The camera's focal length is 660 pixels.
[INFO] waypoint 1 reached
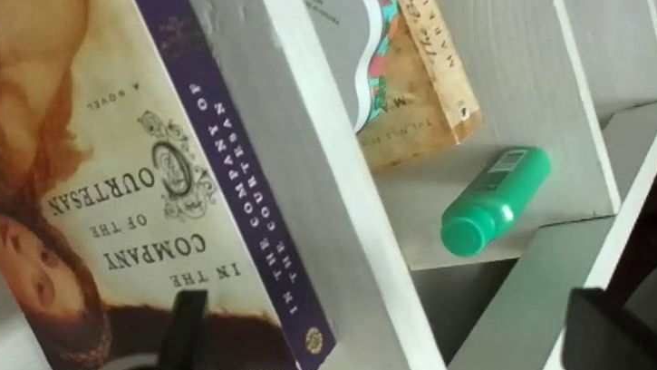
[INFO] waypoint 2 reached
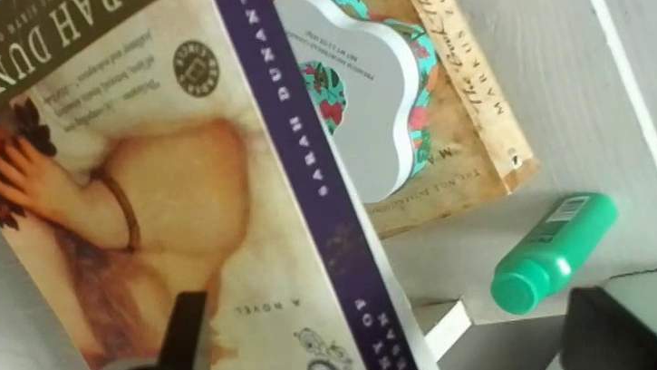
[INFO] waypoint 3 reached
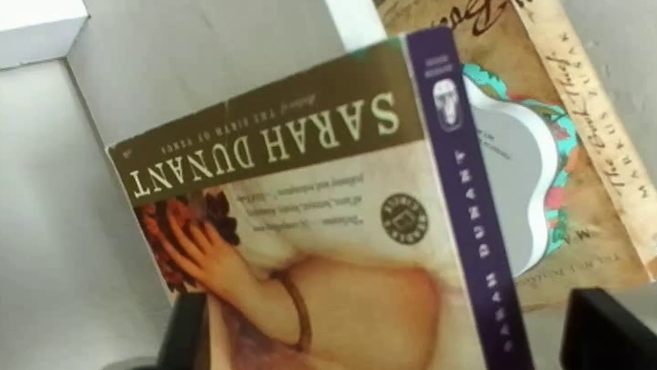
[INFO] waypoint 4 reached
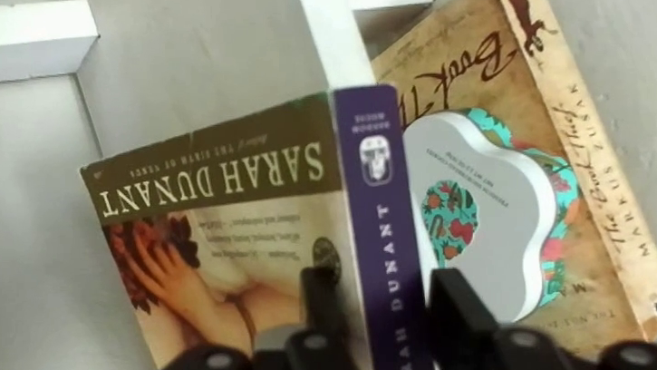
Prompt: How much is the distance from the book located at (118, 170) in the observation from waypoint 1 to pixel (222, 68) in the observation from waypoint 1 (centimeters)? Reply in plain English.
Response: roughly 4.7cm

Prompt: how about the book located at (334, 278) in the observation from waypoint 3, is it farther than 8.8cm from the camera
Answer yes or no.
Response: yes

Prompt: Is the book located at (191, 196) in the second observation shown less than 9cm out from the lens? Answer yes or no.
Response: no

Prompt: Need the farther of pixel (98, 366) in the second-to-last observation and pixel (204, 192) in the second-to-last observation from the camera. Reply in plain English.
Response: That would be pixel (98, 366) in the second-to-last observation.

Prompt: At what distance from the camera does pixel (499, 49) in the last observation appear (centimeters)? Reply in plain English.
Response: That's 35.7cm.

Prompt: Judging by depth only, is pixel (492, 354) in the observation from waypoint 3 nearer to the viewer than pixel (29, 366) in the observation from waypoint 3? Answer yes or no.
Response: yes

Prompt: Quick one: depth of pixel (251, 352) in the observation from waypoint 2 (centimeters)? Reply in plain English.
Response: Pixel (251, 352) in the observation from waypoint 2 sits about 17.6cm away.

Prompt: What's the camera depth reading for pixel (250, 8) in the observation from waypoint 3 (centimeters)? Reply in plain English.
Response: I'd say 22.3cm.

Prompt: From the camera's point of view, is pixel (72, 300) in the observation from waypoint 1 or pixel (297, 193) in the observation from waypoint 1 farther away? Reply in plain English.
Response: Pixel (72, 300) in the observation from waypoint 1.

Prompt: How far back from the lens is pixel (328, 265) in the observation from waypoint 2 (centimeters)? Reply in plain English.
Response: Pixel (328, 265) in the observation from waypoint 2 sits about 15.3cm away.

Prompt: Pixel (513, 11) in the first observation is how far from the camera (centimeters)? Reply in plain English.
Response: Maybe 36.4cm.

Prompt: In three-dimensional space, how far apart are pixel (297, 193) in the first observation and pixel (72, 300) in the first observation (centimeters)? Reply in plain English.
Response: I'd say 11.1cm.

